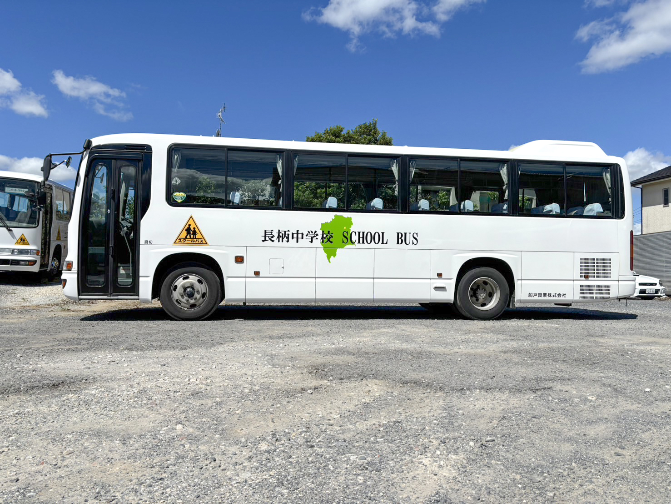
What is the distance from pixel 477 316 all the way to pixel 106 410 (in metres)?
7.55

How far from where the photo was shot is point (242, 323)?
373 inches

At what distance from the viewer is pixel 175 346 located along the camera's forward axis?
6.90 meters

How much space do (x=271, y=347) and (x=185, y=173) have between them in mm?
4272

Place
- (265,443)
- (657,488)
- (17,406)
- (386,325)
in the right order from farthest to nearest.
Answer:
(386,325) → (17,406) → (265,443) → (657,488)

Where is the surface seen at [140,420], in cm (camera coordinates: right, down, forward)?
(-139, 120, 390)

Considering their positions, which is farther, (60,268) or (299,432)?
(60,268)

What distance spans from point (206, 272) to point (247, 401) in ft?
18.0

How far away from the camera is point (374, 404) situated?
4.37m

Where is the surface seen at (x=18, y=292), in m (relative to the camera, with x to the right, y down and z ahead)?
(-8.99, 1.15, 15.54)

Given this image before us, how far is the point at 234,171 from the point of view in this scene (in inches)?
386

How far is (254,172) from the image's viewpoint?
9.91 metres

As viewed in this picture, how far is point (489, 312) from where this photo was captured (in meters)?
10.3

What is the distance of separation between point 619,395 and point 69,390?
15.6 ft

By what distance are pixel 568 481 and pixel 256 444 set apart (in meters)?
1.84

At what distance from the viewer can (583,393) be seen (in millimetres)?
4785

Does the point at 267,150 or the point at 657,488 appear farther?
the point at 267,150

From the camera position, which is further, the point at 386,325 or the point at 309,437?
the point at 386,325

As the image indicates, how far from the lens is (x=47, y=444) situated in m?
3.44

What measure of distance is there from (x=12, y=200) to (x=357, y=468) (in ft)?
60.3

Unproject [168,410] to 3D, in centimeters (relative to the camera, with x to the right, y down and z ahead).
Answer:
(-126, 120, 414)

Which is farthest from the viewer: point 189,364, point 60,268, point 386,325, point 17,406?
point 60,268

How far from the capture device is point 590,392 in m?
4.84
